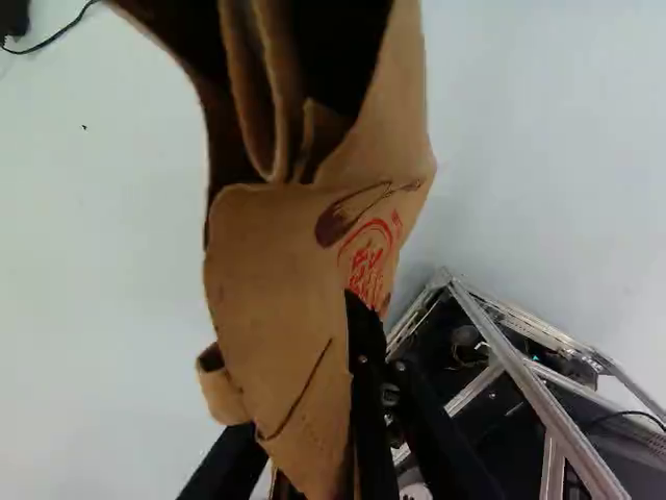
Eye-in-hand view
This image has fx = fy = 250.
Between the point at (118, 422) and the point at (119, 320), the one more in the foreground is the point at (119, 320).
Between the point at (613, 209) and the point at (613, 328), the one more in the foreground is the point at (613, 209).
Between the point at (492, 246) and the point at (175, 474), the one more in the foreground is the point at (492, 246).
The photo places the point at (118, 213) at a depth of 0.58m.
